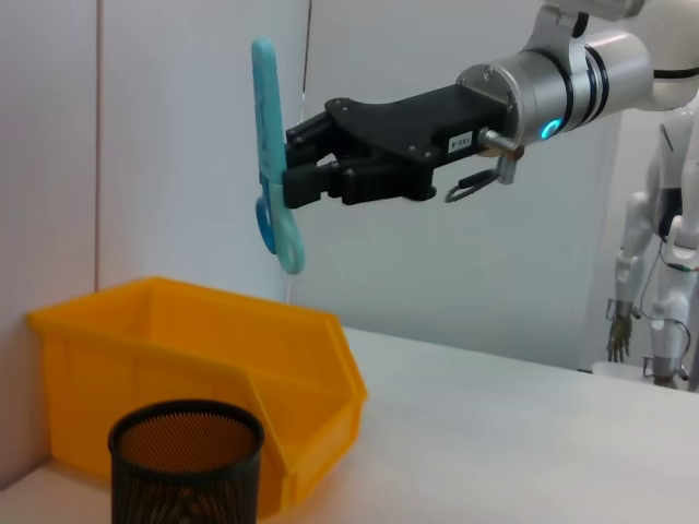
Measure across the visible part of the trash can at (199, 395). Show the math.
Physical size ≈ 24.0 cm
Edges: (41, 360), (358, 431)
Size in pixels = √((358 − 41)² + (431 − 360)²) = 325 px
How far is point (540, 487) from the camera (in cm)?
53.7
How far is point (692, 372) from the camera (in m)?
1.86
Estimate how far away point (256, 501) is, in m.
0.37
